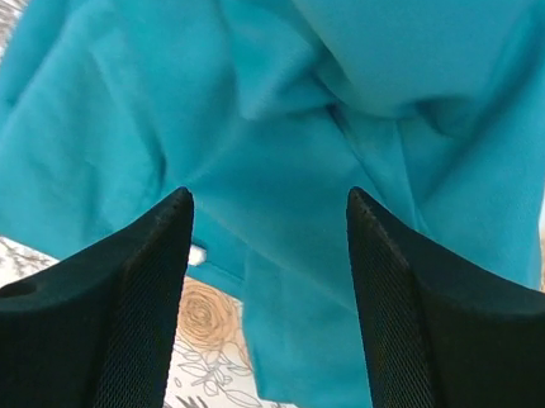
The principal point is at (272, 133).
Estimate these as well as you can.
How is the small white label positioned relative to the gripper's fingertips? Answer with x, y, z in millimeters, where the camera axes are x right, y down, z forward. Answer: (-34, 40, 94)
